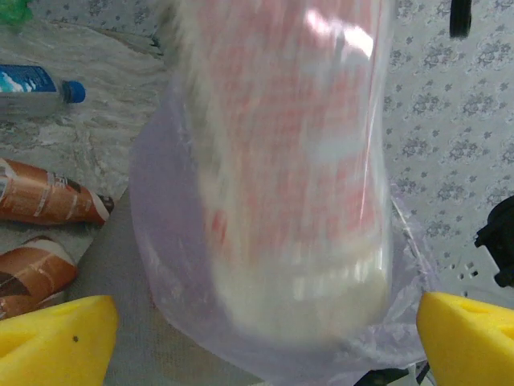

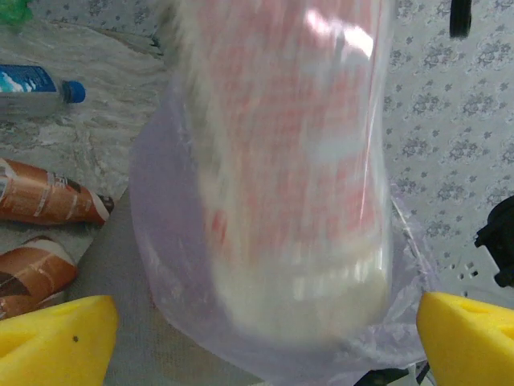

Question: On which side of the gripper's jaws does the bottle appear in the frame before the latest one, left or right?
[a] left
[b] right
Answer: a

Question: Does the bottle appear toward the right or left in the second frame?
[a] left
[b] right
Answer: a

